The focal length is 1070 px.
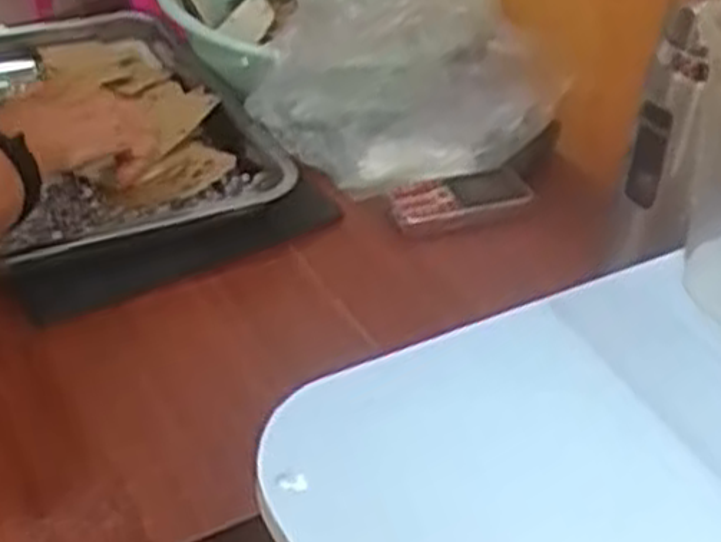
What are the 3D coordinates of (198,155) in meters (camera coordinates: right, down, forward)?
(-0.139, -0.099, 0.924)

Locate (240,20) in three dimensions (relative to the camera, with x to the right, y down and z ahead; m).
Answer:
(-0.123, -0.256, 1.090)

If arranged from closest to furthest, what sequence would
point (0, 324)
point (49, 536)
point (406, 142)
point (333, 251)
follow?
1. point (49, 536)
2. point (0, 324)
3. point (333, 251)
4. point (406, 142)

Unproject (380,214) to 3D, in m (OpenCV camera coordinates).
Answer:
(0.017, -0.047, 0.879)

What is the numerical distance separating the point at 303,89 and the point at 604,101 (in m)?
0.33

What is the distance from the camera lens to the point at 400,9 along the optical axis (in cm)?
86.0

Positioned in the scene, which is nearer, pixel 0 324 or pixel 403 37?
pixel 0 324

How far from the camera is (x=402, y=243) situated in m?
0.88

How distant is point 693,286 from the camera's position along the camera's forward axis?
20.17 inches

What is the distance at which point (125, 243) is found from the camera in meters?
0.77

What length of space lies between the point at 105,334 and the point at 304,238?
0.18m

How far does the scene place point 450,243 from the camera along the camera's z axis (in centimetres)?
90.0

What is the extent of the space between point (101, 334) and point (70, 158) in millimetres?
137

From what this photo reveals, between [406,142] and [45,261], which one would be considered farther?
[406,142]

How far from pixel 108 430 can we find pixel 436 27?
1.346 feet

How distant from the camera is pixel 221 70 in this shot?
0.94 m

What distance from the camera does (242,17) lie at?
1.09 m

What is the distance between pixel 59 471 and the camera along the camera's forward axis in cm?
73.9

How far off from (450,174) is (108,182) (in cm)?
28.7

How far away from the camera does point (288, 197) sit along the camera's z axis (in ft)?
2.81

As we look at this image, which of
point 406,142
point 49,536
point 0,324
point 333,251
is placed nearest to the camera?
point 49,536

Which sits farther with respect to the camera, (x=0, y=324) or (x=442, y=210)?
(x=442, y=210)

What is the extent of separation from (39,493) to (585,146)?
2.047 feet
